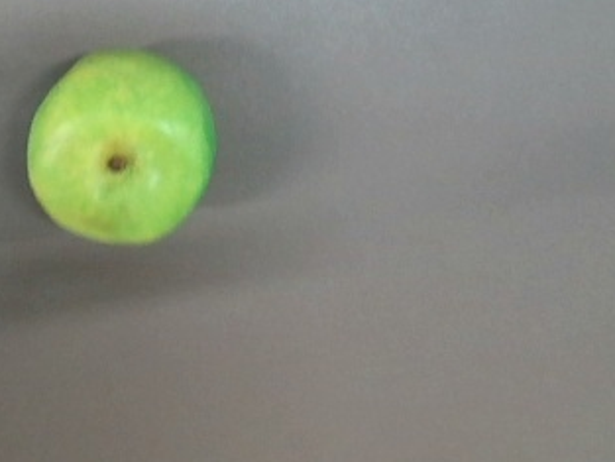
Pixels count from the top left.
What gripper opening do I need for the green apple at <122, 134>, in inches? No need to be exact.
About 3 inches.
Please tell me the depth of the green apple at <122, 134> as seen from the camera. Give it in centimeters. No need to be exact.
Around 29 centimeters.
